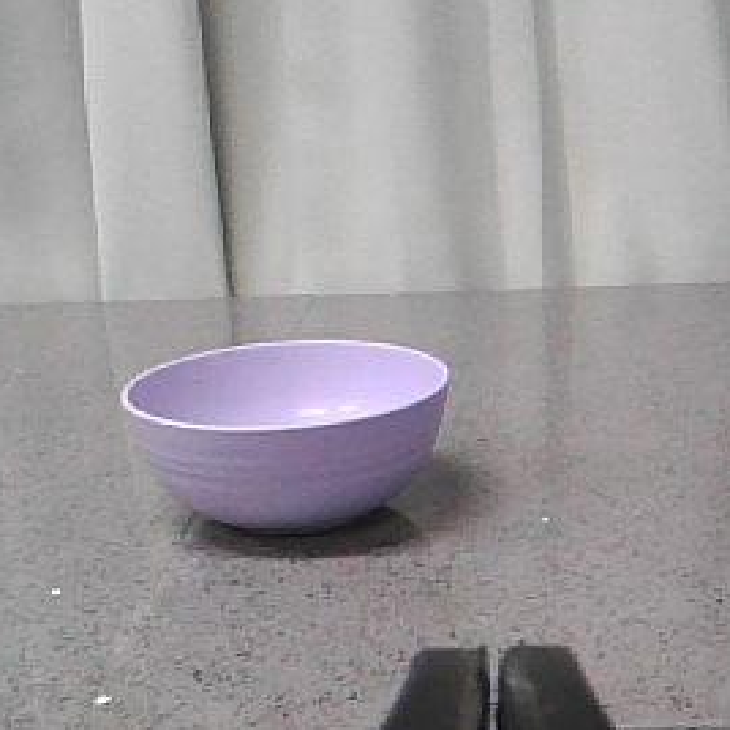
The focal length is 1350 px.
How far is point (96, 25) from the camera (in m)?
0.940
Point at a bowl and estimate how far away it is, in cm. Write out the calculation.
Pixel: (295, 437)
Edge pixels: (137, 435), (434, 435)
Span in pixels = 434 - 137 = 297 px
Real span: about 11.3 cm
Depth = focal length * real span / span in pixels = 1350 * 11.3 / 297 = 51.4 cm
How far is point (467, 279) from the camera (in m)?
1.004
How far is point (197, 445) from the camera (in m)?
0.495
